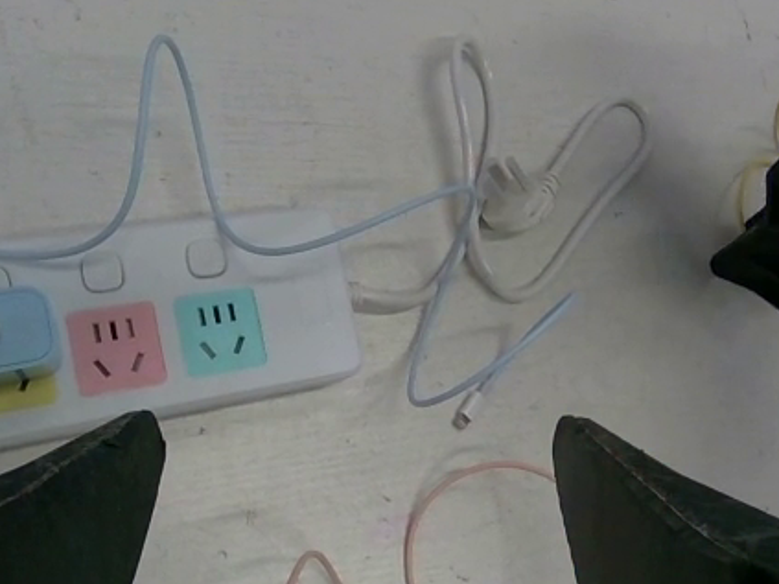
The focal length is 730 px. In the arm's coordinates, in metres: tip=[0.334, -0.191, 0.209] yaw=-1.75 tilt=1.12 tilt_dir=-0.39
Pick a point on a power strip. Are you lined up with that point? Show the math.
Power strip: at (179, 325)
Going straight down, the gripper lands at: (204, 462)
Gap right in the image ~ -0.018 m
Gap up in the image ~ 0.054 m
Image right, in the arm's axes = (cos(yaw), sin(yaw)) = (cos(-1.75), sin(-1.75)) = (-0.178, -0.984)
Image up, in the arm's axes = (-sin(yaw), cos(yaw)) = (0.984, -0.178)
Move = gap right * image right + gap up * image up = -0.018 * (-0.178, -0.984) + 0.054 * (0.984, -0.178) = (0.056, 0.008) m
Goal = tip + move = (0.334, -0.191) + (0.056, 0.008) = (0.390, -0.183) m
Length of the move = sqrt(0.056**2 + 0.008**2) = 0.057 m
Lined up (within 0.02 m)? 0.057 >= 0.02, so no
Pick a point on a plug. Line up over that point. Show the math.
Plug: at (514, 198)
Going straight down, the gripper lands at: (204, 462)
Gap right in the image ~ 0.145 m
Gap up in the image ~ 0.135 m
Image right, in the arm's axes = (cos(yaw), sin(yaw)) = (cos(-1.75), sin(-1.75)) = (-0.178, -0.984)
Image up, in the arm's axes = (-sin(yaw), cos(yaw)) = (0.984, -0.178)
Move = gap right * image right + gap up * image up = 0.145 * (-0.178, -0.984) + 0.135 * (0.984, -0.178) = (0.107, -0.167) m
Goal = tip + move = (0.334, -0.191) + (0.107, -0.167) = (0.441, -0.358) m
Length of the move = sqrt(0.107**2 + (-0.167)**2) = 0.198 m
Lined up already (within 0.02 m)? 0.198 >= 0.02, so no
